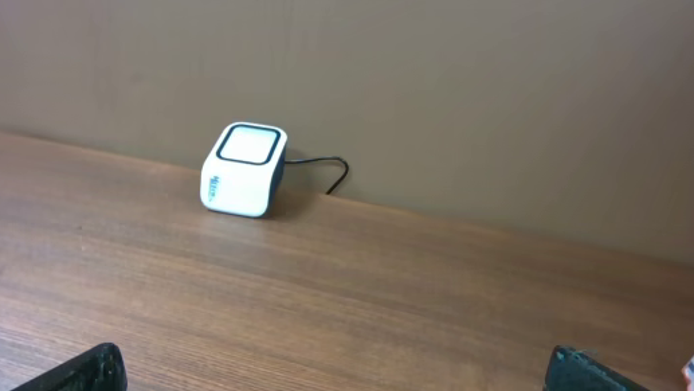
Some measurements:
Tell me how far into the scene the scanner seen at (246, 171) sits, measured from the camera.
That's 53.9 cm.
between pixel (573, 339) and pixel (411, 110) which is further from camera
I think pixel (411, 110).
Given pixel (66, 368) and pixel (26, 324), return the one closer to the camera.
Pixel (66, 368) is nearer the lens.
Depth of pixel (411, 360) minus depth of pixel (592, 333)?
That's about -6.7 cm.
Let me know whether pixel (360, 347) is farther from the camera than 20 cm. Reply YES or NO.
YES
